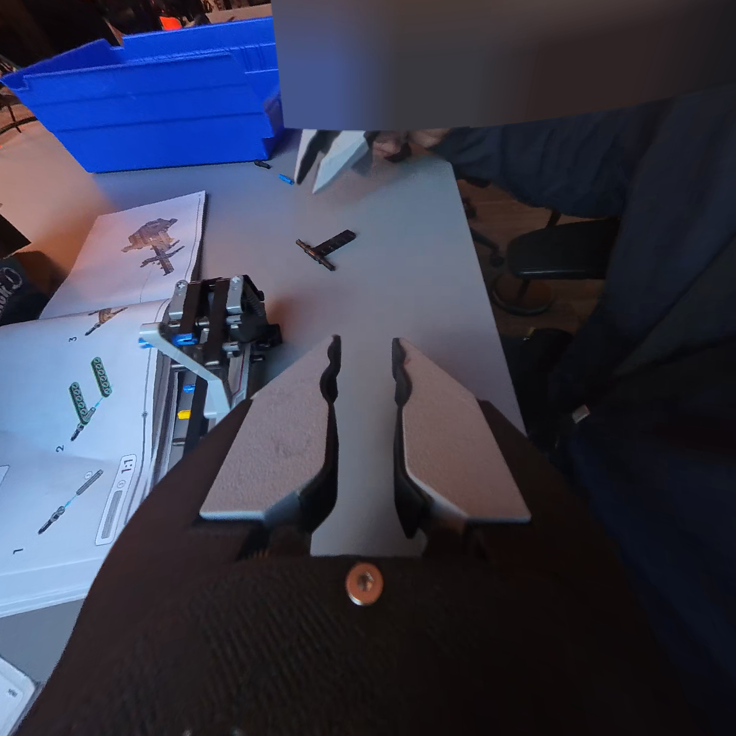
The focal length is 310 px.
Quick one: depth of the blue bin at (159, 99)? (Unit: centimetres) 34.8 cm
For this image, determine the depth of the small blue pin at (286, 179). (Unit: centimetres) 36.4 cm
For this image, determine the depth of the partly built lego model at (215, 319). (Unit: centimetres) 16.3 cm
